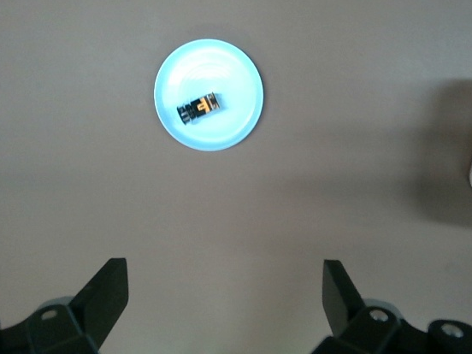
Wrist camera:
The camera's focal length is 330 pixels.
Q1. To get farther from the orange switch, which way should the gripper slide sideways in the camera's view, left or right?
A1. right

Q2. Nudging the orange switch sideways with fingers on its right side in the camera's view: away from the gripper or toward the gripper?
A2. away from the gripper

